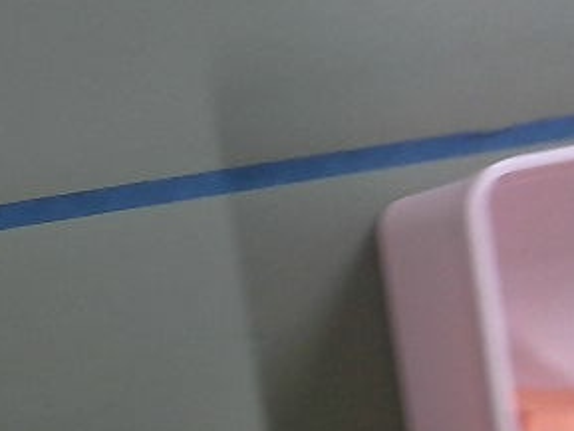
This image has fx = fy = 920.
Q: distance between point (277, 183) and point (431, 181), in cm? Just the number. 6.6
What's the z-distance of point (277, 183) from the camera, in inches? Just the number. 14.9
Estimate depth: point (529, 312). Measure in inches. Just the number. 15.9
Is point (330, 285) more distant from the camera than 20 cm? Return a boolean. True
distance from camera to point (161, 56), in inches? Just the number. 14.4
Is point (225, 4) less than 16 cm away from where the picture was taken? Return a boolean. False
